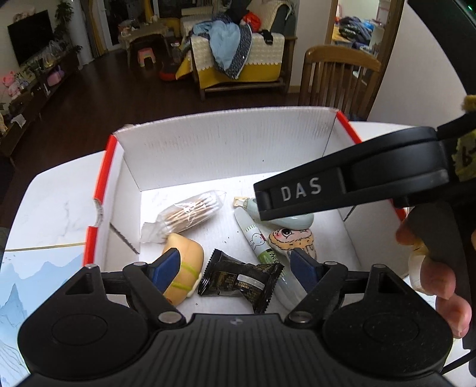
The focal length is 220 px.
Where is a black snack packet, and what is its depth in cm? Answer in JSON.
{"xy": [227, 276], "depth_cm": 20.5}
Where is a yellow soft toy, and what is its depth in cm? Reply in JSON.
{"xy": [186, 281], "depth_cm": 19.6}
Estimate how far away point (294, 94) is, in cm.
180.5
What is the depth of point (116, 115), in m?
1.694
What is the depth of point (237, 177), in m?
0.315
